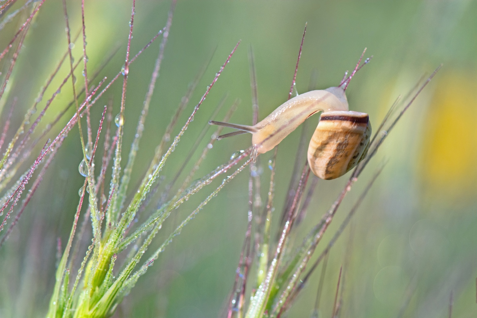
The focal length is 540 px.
the snail shell seen at 338,143 est. width (inches)	0.3
the snail shell seen at 338,143 depth (inches)	3.2
the thin grass stalk seen at 158,169 len (inches)	1.2
